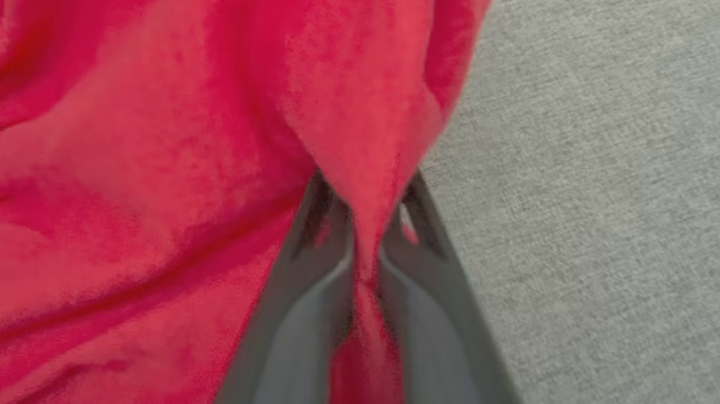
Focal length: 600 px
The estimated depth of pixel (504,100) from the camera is 18.2 cm.
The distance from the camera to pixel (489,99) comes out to 18.2 cm.
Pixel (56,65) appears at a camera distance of 13.5 cm.
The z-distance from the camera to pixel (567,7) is 19.8 cm.
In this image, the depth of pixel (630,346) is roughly 15.8 cm.
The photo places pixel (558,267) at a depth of 16.4 cm.
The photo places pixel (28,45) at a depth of 13.2 cm.
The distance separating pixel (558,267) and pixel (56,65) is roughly 13.5 cm.
